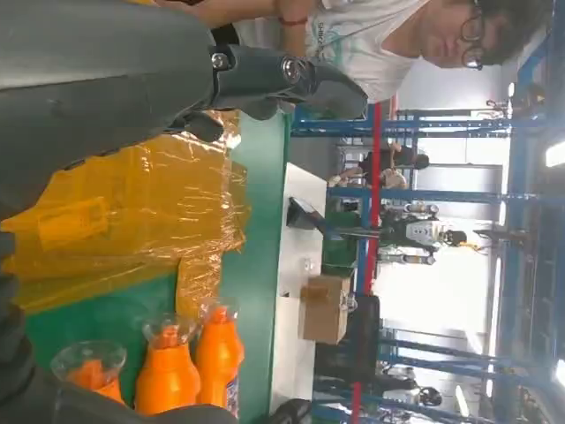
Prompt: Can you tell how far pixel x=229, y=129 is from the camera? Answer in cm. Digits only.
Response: 64.0

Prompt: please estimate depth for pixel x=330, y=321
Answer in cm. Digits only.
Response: 121.2

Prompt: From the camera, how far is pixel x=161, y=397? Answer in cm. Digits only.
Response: 42.2

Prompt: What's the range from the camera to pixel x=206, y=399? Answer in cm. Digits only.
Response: 51.6

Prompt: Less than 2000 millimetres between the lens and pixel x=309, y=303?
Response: yes

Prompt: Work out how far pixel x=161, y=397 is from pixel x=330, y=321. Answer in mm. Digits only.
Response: 853

